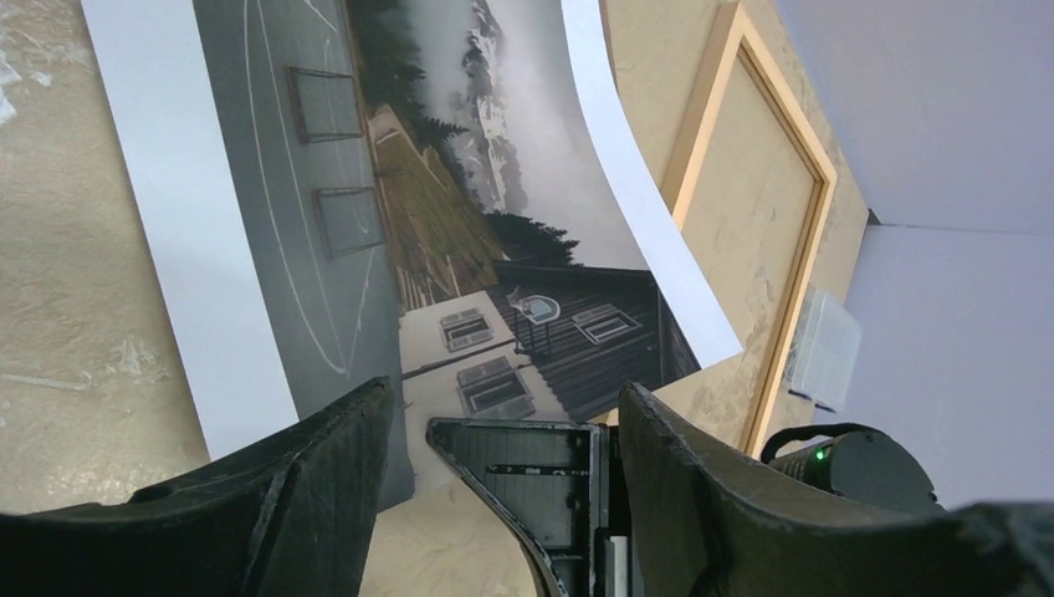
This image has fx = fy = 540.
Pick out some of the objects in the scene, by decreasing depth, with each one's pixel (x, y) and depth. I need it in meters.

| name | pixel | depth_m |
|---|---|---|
| wooden frame | [733, 37] | 0.483 |
| large photo print | [428, 203] | 0.303 |
| wooden frame | [295, 74] | 0.252 |

